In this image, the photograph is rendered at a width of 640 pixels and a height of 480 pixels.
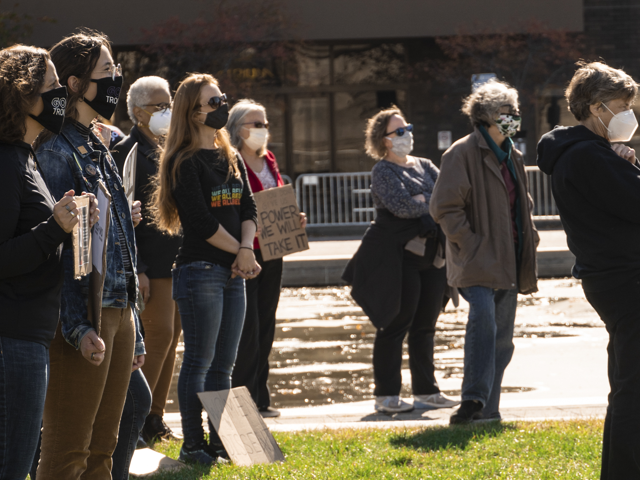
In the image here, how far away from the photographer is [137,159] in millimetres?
10927

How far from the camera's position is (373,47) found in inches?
1749

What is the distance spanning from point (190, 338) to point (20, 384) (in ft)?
13.5

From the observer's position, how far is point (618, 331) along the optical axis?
7993 millimetres

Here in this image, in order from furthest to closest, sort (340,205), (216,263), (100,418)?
(340,205)
(216,263)
(100,418)

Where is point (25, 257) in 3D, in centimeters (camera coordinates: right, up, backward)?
(-89, -5, -570)

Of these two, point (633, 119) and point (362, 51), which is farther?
point (362, 51)

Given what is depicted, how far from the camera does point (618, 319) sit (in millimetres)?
7942

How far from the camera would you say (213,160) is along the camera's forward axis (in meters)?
10.0

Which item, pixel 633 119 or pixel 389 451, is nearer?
pixel 633 119

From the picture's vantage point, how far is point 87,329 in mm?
6431

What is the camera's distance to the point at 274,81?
146ft

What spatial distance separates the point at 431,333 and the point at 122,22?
28.6 meters

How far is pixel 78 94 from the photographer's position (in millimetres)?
6960

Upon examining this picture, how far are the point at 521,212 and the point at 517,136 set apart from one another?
31306mm

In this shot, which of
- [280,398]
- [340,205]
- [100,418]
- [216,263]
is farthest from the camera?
[340,205]

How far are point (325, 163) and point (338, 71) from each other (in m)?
2.31

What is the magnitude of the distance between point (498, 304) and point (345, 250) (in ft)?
62.0

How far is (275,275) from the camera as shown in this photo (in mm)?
13179

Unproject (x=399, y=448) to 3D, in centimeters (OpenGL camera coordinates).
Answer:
(44, -116, -1047)

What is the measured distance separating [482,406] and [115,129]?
9.55 feet

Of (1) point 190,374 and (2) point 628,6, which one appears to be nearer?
(1) point 190,374

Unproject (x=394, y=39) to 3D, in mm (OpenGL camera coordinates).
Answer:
(1747, 4676, -43803)
